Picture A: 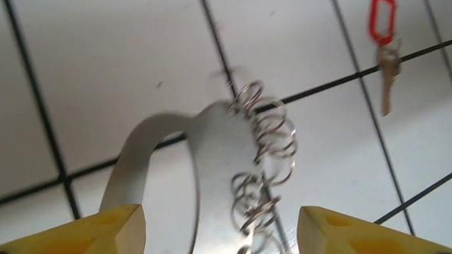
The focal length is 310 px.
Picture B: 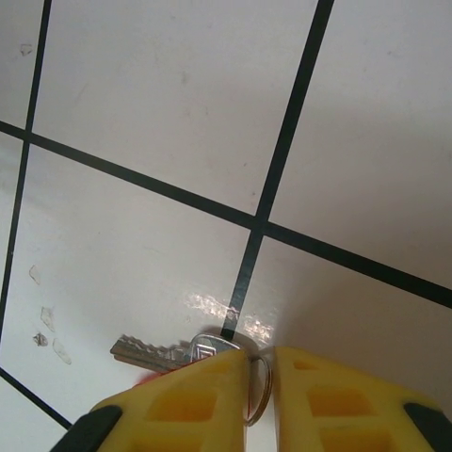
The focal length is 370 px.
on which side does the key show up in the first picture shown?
Right.
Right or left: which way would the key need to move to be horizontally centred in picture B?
Right.
